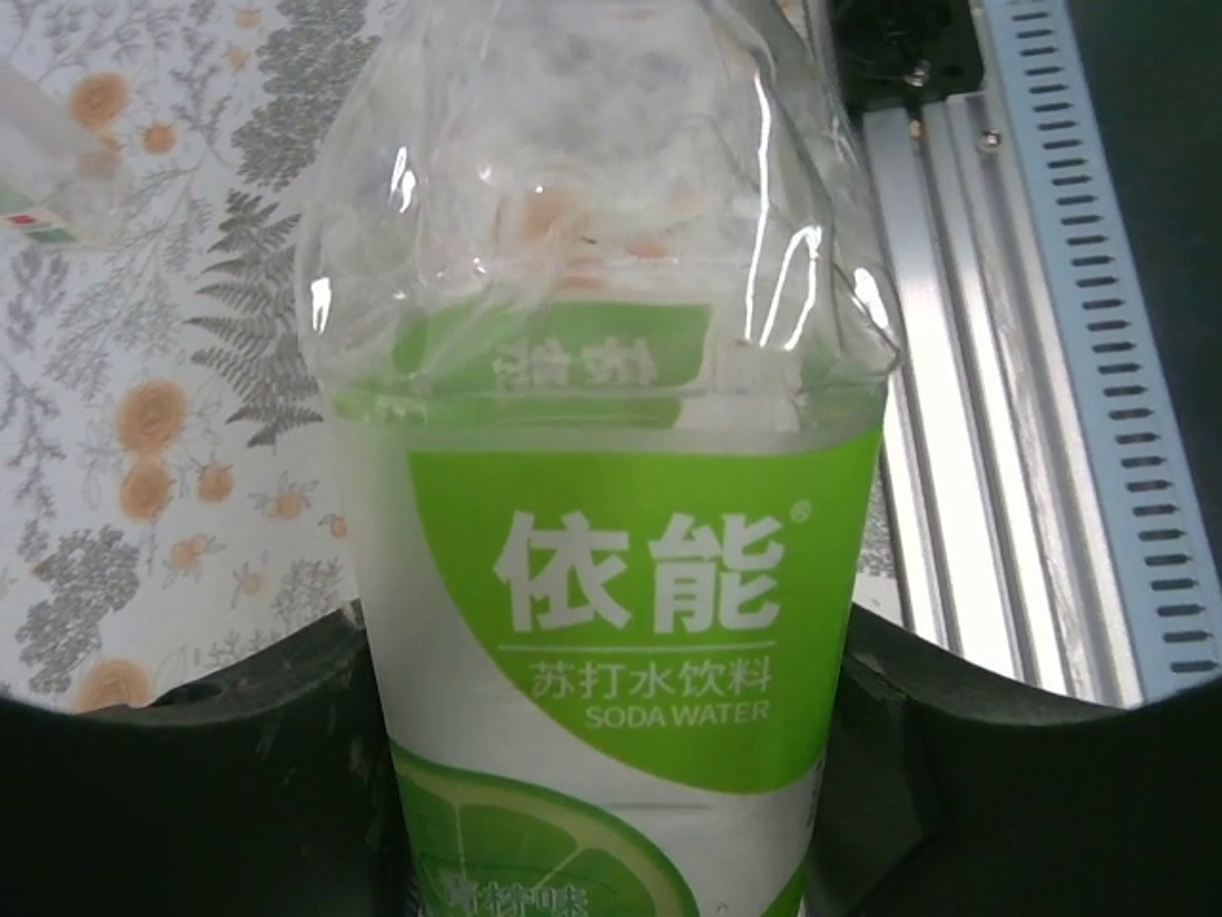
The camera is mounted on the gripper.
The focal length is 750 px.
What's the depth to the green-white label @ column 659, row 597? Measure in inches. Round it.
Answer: 3 inches
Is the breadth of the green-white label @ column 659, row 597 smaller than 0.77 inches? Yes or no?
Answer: no
